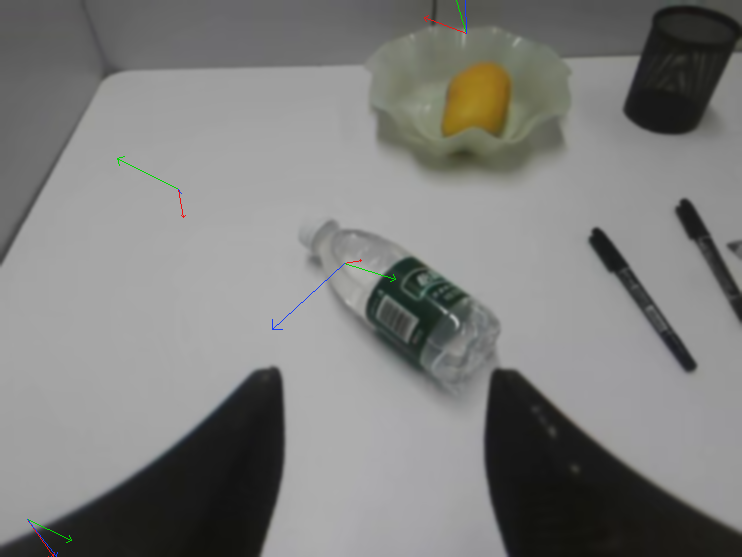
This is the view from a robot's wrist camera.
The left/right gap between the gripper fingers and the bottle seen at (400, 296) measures 0.6 in right.
